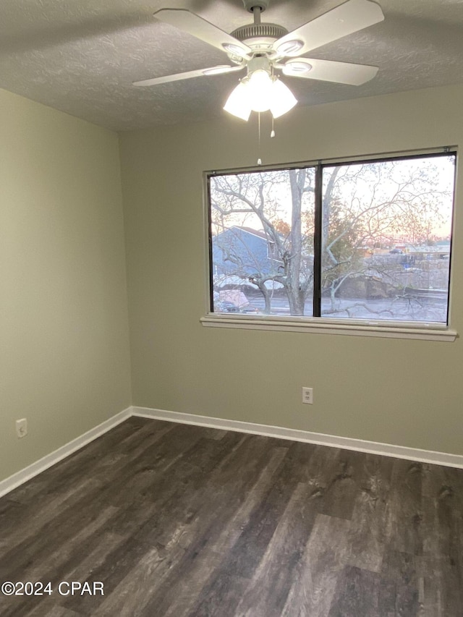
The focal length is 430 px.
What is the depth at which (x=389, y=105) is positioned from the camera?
276 cm

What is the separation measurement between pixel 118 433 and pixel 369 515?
2.02 m

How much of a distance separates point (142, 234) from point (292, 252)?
4.19ft

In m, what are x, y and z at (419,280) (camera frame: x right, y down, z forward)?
(1.27, -0.19, 2.90)

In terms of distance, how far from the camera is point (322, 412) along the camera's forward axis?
3.21 metres

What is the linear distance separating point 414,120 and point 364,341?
1.48 m

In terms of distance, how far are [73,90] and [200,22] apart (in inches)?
59.2

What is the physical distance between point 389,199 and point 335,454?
5.97 ft

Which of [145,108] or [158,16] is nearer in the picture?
[158,16]

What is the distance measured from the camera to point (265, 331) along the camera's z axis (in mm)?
3301

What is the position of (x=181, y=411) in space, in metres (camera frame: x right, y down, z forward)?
(-0.43, 0.88, 3.67)

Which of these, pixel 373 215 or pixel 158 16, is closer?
pixel 158 16

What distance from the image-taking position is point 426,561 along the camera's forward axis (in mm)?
2012

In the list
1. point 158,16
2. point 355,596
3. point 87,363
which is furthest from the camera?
point 87,363

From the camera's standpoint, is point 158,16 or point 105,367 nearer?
point 158,16

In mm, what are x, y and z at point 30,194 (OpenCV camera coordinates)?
(-1295, -730, 2748)

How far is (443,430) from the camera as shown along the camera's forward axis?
2885 mm

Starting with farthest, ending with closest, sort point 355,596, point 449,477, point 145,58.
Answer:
point 449,477 > point 145,58 > point 355,596

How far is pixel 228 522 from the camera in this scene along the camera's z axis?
2320mm

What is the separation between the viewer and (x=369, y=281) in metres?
3.02

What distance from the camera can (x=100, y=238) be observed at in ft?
11.1

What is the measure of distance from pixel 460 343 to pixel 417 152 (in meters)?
1.27

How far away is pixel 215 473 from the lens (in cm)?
283
